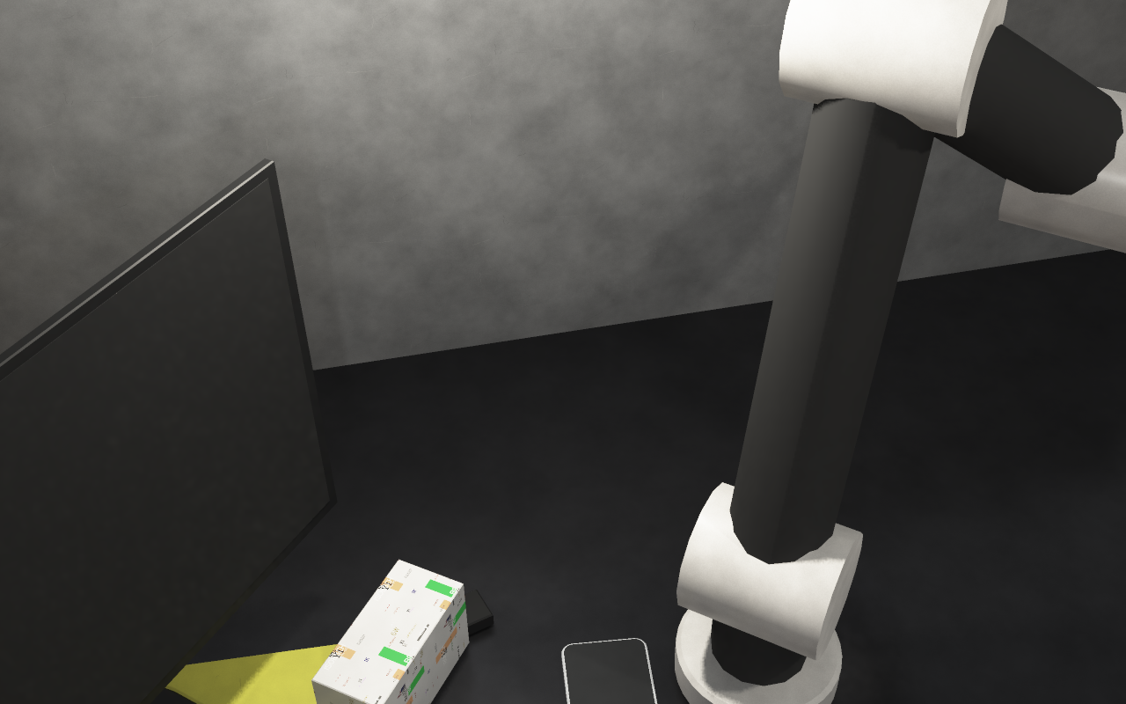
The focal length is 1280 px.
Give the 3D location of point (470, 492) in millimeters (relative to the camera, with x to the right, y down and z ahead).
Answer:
(-90, 136, 1245)

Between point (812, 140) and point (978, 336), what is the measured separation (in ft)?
2.17

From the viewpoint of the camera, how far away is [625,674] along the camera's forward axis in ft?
3.53

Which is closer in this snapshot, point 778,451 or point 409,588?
point 778,451

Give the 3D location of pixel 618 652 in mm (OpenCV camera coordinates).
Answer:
(48, 256, 1092)

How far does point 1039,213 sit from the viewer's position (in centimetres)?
87.7

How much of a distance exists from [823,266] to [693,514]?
1.422ft

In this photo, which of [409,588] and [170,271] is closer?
[170,271]

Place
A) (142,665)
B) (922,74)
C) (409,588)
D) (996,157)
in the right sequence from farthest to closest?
(409,588) → (142,665) → (996,157) → (922,74)

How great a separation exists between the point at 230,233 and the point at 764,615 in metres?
0.47

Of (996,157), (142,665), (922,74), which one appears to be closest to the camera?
(922,74)

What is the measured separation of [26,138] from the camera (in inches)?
44.83

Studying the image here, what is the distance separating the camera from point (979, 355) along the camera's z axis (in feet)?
4.56

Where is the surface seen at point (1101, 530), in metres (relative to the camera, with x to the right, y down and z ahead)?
(0.505, 0.167, 1.200)

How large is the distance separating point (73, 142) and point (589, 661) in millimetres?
649

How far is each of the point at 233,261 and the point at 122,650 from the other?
280mm

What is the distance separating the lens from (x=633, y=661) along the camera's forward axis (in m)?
1.08

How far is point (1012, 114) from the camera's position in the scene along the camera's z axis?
80.7 centimetres

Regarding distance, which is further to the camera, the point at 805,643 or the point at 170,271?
the point at 805,643

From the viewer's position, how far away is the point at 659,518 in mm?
1216

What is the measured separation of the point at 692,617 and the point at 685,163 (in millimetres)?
476

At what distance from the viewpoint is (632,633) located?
1.12 meters

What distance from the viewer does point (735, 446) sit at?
4.225 ft
